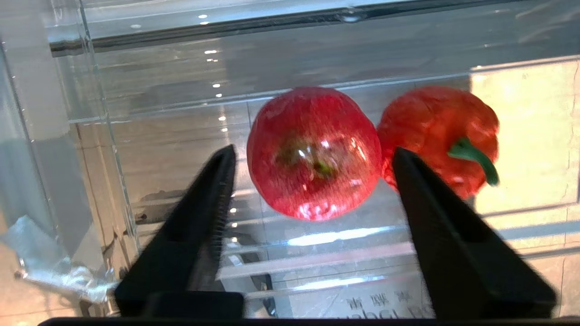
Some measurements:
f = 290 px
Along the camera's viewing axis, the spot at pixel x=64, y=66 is 27.5 centimetres out.
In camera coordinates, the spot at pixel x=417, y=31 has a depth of 28.2 centimetres.
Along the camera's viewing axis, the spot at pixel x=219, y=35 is 27.6 centimetres out.
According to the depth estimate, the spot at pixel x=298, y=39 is 27.9 centimetres from the camera.
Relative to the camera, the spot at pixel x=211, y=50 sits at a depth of 27.8 centimetres.
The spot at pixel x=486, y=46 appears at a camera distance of 28.5 centimetres.
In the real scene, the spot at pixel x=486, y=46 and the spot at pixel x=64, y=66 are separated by 40.1 centimetres, point to point.
